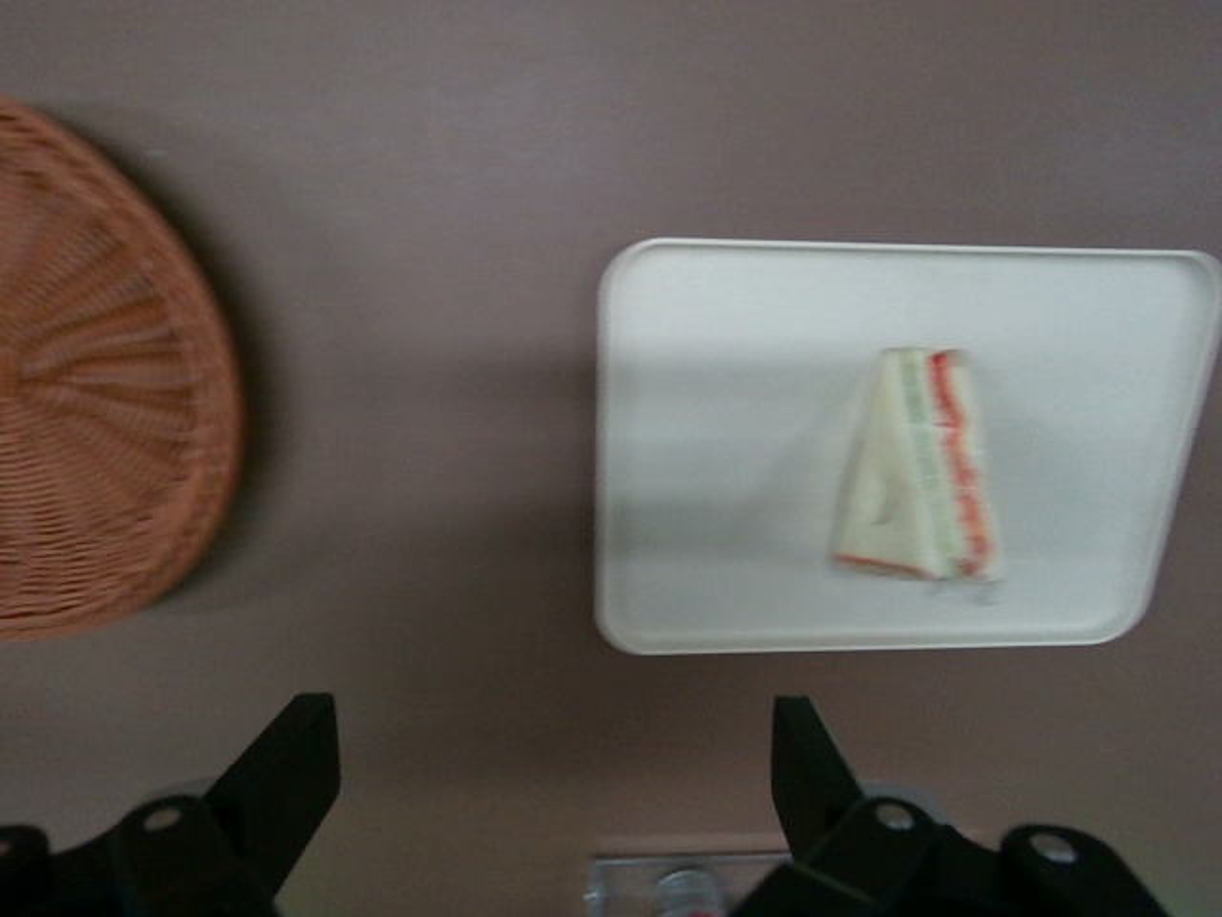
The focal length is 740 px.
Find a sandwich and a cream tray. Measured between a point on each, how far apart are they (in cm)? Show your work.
Sandwich: at (917, 469), depth ≈ 44.2 cm
Cream tray: at (707, 423), depth ≈ 45.7 cm
Gap in the image plane ≈ 12.7 cm
Depth gap = 45.7 − 44.2 = 1.5 cm
Total distance = √(gap in the image plane² + depth gap²) = √(12.7² + 1.5²) = 12.8 cm
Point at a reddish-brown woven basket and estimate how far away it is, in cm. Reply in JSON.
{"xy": [96, 365], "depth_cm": 41.1}
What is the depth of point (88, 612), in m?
0.414
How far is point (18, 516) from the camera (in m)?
0.437
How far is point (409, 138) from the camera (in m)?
0.398
